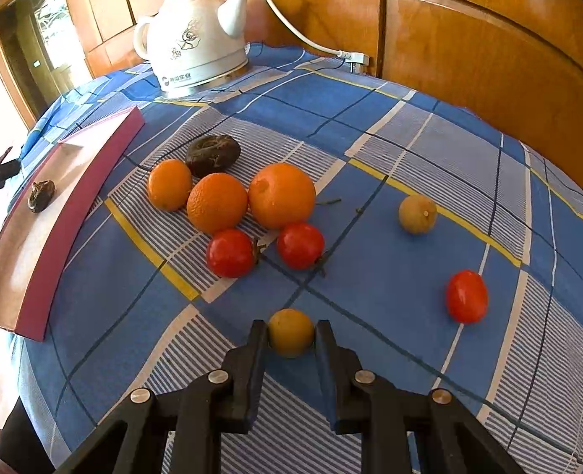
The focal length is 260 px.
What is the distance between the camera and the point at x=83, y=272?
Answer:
15.3 cm
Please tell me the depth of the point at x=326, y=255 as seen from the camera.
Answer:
15.5 cm
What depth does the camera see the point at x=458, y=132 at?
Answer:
22.8 cm
